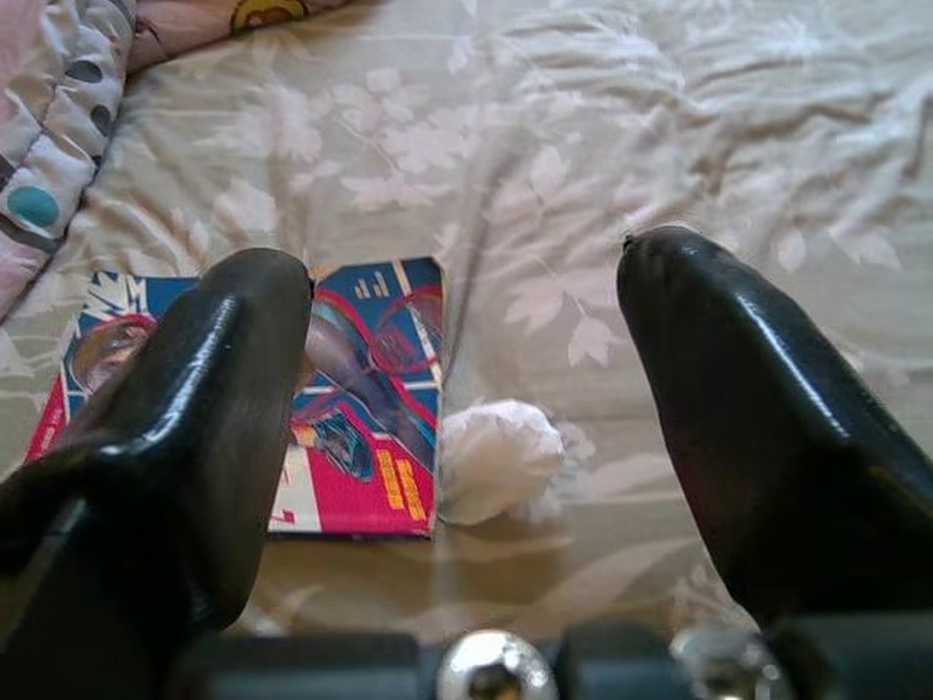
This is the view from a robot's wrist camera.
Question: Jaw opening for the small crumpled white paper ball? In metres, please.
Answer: around 0.060 metres

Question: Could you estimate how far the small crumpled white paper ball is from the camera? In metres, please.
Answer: around 0.280 metres

